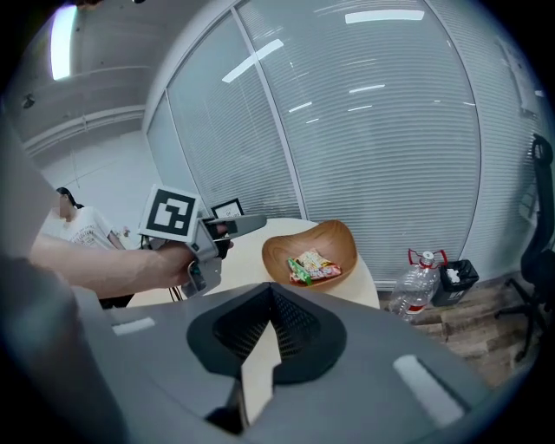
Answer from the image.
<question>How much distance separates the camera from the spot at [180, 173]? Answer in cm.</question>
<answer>131.3</answer>
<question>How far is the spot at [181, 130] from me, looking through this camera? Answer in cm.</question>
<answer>97.9</answer>
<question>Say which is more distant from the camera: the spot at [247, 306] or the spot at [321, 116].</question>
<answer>spot at [321, 116]</answer>
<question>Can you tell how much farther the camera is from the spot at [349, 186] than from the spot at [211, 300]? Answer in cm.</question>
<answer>54.6</answer>
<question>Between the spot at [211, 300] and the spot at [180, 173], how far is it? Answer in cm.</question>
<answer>176.1</answer>
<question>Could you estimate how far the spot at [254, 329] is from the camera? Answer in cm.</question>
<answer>8.0</answer>
